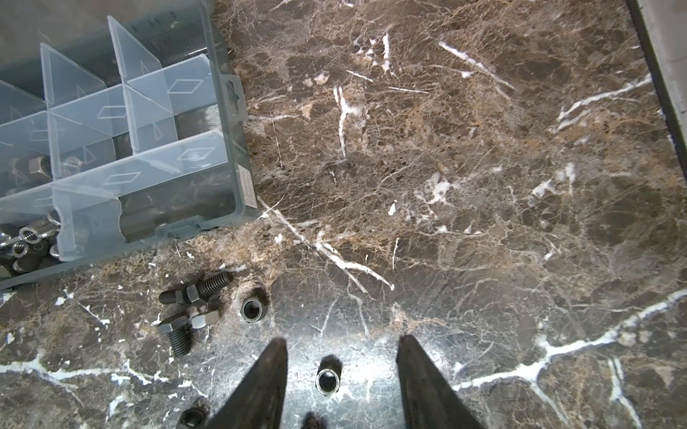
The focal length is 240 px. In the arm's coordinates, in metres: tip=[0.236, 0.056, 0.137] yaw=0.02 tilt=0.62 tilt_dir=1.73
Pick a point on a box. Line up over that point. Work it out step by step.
Box: at (242, 178)
Going straight down, the gripper lands at: (357, 294)
Error right in the picture ~ -0.096 m
Error up in the picture ~ 0.093 m
Picture right, in the arm's axes = (cos(yaw), sin(yaw)) = (cos(0.02), sin(0.02)) = (1.000, 0.020)
Picture up, in the arm's axes = (-sin(yaw), cos(yaw)) = (-0.020, 1.000)
Move = error right * picture right + error up * picture up = -0.096 * (1.000, 0.020) + 0.093 * (-0.020, 1.000) = (-0.098, 0.091) m
Goal = tip + move = (0.236, 0.056) + (-0.098, 0.091) = (0.138, 0.147) m
Distance to move = sqrt((-0.098)**2 + 0.091**2) = 0.134 m
Lined up before moving (within 0.02 m)? 0.134 >= 0.02, so no
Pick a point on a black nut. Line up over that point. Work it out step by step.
Black nut: at (328, 380)
Going straight down, the gripper lands at: (357, 294)
Error right in the picture ~ -0.025 m
Error up in the picture ~ -0.068 m
Picture right, in the arm's axes = (cos(yaw), sin(yaw)) = (cos(0.02), sin(0.02)) = (1.000, 0.020)
Picture up, in the arm's axes = (-sin(yaw), cos(yaw)) = (-0.020, 1.000)
Move = error right * picture right + error up * picture up = -0.025 * (1.000, 0.020) + (-0.068) * (-0.020, 1.000) = (-0.024, -0.069) m
Goal = tip + move = (0.236, 0.056) + (-0.024, -0.069) = (0.212, -0.013) m
Distance to move = sqrt((-0.024)**2 + (-0.069)**2) = 0.073 m
Lined up before moving (within 0.02 m)? 0.073 >= 0.02, so no
